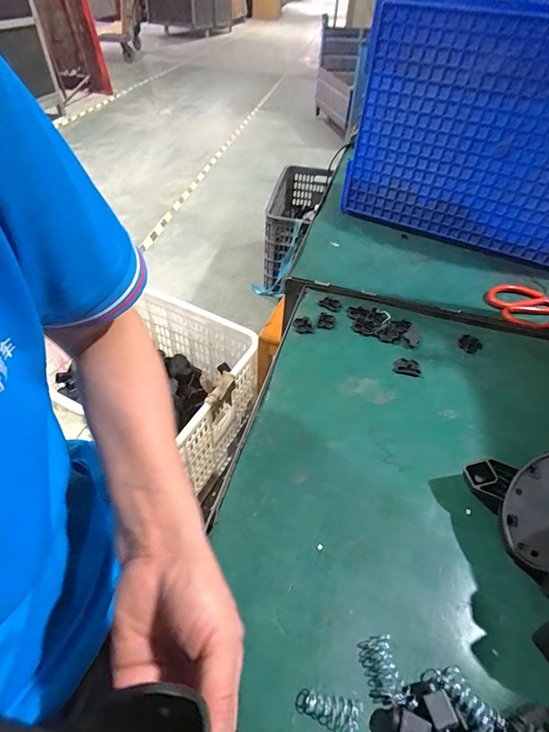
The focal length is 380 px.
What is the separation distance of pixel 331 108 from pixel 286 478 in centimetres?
236.8

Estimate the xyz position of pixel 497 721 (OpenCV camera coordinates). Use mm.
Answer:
(149, 236, 251)

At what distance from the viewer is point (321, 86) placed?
2.14 meters

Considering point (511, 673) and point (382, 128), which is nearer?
point (511, 673)

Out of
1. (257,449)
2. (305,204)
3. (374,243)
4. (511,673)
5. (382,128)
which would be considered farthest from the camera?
(305,204)

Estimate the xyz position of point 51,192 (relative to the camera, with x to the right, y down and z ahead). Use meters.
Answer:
(-0.129, -0.101, 0.219)

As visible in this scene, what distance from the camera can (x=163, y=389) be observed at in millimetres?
331

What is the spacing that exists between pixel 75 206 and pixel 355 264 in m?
0.49

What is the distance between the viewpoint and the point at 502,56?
0.38m

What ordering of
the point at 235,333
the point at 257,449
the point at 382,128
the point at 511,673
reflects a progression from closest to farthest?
the point at 511,673, the point at 257,449, the point at 382,128, the point at 235,333

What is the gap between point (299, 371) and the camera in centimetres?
46.3

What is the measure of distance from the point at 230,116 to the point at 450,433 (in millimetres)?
2735

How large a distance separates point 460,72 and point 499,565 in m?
0.53

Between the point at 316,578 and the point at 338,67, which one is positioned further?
the point at 338,67

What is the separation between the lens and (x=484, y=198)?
59.1 cm

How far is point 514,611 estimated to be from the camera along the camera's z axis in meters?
0.30

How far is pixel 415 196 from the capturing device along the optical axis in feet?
2.12

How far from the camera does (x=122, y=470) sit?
0.893 feet

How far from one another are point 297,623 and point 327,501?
0.339ft

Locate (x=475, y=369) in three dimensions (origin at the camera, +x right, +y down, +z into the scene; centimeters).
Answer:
(25.6, 0.5, 48.1)

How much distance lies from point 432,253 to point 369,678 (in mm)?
614

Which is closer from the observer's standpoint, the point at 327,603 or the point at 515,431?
the point at 327,603

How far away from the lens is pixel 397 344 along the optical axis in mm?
504
